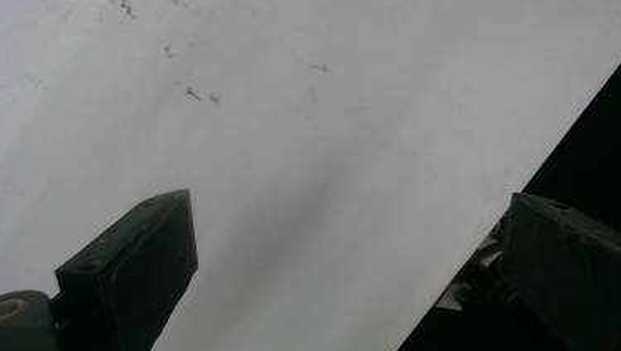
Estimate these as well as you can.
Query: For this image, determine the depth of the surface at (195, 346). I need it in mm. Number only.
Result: 197
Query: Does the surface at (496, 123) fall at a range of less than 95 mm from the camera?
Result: No.
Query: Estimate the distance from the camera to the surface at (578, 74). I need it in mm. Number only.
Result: 229
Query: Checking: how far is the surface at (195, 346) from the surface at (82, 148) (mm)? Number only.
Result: 119
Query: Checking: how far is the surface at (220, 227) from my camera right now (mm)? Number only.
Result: 192
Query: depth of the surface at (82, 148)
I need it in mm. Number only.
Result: 170
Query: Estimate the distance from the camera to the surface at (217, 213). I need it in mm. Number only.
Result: 190
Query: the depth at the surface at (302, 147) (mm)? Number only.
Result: 196
